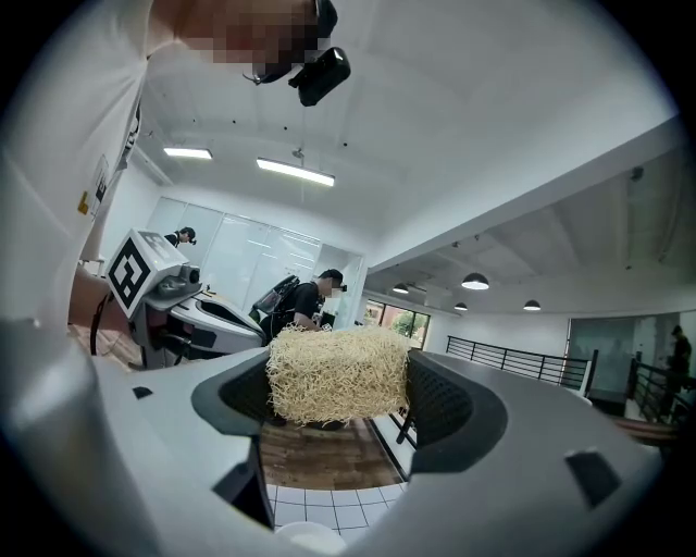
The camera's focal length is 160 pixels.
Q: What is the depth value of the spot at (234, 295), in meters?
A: About 2.899 m.
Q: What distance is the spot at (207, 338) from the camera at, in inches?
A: About 5.0 in.
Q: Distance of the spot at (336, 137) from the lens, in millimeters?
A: About 2213 mm.
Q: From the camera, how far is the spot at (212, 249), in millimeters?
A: About 2876 mm.
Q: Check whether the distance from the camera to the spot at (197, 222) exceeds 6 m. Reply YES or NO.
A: NO.
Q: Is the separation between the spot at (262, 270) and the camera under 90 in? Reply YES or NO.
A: NO.
